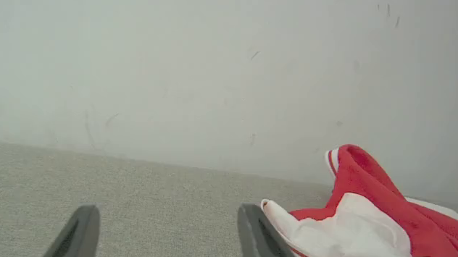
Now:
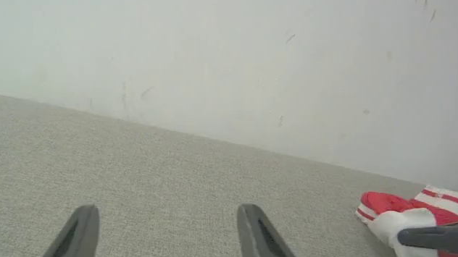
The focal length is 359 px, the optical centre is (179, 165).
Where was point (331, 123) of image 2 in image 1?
[305, 138]
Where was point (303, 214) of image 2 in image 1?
hidden
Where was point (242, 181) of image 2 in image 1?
[213, 217]
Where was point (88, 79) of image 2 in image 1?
[48, 111]
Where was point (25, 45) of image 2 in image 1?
out of view
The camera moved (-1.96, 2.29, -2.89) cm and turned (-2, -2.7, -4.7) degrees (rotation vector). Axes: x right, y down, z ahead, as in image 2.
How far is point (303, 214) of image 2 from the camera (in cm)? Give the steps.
Match in image 1: hidden, so can't triangulate
Depth ≈ 32.5 cm
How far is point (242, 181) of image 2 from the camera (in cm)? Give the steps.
Match in image 1: (213, 217)
Lens distortion: small
With the camera's turn undone = (213, 217) rotated by (2, 2.7, 4.7) degrees = (226, 208)
Disparity in y = 208 - 181 = 27 px
Pixels from centre = 208 - 165 = 43 px
Depth = (focal length * move down - pixels from centre * move ahead) / disparity = (359 * 2.29 - 43 * (-2.89)) / 27 = (822.11 - (-124.27)) / 27 = 946.38 / 27 = 35.1 cm
